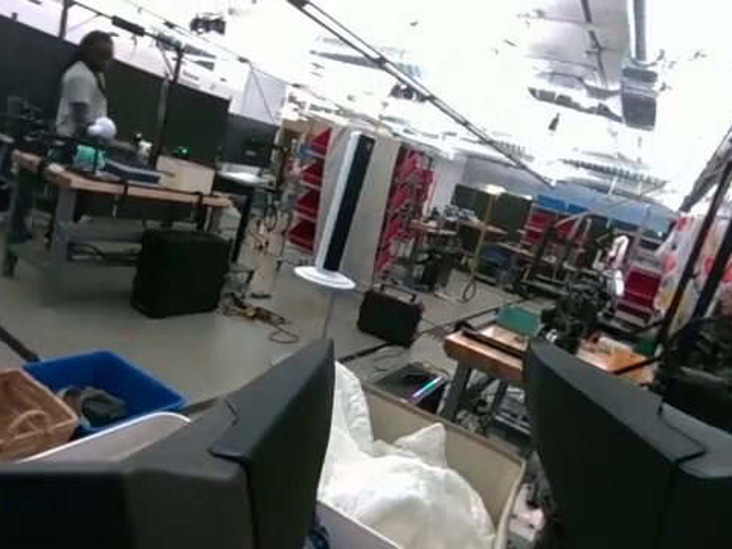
Question: Compare the depth of point (505,476) and point (569,482); which is closer to the camera?
Answer: point (569,482)

Question: Tell me: point (166,255) or point (295,516), which is nearer the camera?
Answer: point (295,516)

Question: Is point (516,356) more than 1000 millimetres from where the picture was taken?
Answer: yes

Question: depth from camera for point (192,403)
In mm, please.
Answer: 2713 millimetres

Question: What is the Euclidean distance between point (505,476) and point (192,403) in mm?
Answer: 2395 millimetres

Question: I'm wondering how far point (516,356) is from point (295,516). In mm, please.
Answer: 1869 millimetres

